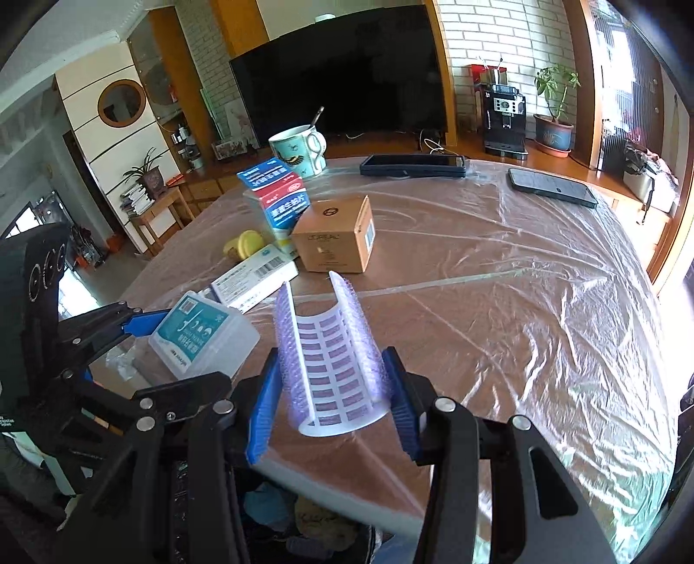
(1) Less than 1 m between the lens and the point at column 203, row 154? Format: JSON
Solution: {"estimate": false}
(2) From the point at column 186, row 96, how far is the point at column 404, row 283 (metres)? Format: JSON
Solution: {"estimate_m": 2.73}
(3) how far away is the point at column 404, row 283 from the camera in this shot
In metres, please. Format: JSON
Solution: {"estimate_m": 0.22}
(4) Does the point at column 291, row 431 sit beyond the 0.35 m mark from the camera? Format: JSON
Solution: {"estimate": false}
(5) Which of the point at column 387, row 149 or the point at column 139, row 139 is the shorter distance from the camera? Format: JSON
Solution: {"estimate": "point at column 387, row 149"}
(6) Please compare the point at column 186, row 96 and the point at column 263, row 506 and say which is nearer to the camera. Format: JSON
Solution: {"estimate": "point at column 263, row 506"}
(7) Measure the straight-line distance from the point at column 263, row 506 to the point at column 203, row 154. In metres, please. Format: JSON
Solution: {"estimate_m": 2.71}
